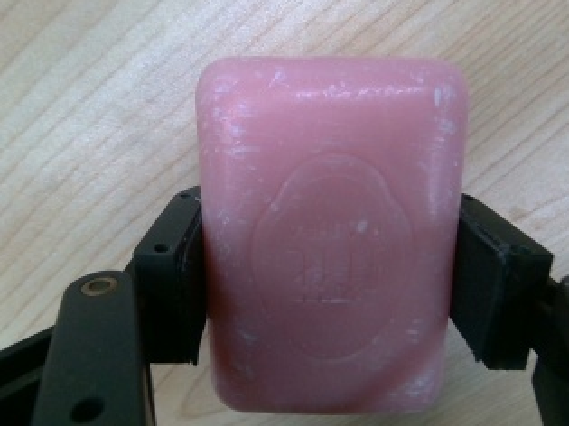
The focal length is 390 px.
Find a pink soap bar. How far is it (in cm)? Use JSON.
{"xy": [333, 132], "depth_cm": 6.3}
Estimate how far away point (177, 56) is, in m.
0.100
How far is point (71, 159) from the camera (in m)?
0.107
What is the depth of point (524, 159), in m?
0.103
